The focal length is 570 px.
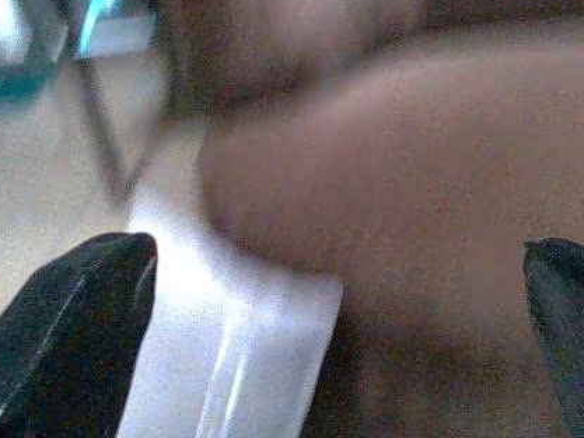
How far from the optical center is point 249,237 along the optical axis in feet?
1.494

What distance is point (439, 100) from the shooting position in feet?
1.497

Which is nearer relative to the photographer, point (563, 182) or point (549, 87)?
point (563, 182)

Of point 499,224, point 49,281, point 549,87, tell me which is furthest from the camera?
point 549,87

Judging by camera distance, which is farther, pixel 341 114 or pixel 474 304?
pixel 341 114

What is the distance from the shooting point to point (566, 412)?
9.0cm

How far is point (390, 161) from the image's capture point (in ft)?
1.360

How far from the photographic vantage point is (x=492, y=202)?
0.365 metres

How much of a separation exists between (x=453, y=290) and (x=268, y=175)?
177 mm

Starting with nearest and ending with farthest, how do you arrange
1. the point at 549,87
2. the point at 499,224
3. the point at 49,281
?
the point at 49,281
the point at 499,224
the point at 549,87

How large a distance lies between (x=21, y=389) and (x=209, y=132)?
52.0 centimetres

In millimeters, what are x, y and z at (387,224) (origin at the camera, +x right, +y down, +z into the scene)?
(65, 4, 384)

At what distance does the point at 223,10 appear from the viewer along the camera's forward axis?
54.1 centimetres

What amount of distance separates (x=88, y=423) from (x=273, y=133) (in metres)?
0.433

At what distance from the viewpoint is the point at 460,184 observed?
0.381 meters

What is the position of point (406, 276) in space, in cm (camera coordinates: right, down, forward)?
(7.6, 3.7, 37.4)

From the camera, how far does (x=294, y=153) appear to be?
0.463 meters

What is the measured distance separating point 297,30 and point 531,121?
0.848ft

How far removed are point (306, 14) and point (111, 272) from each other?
0.529 meters

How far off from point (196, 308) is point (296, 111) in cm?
19.9

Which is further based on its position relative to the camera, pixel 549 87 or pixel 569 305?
pixel 549 87

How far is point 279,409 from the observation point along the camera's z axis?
417 millimetres

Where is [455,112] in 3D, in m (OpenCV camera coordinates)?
(0.127, -0.083, 0.436)
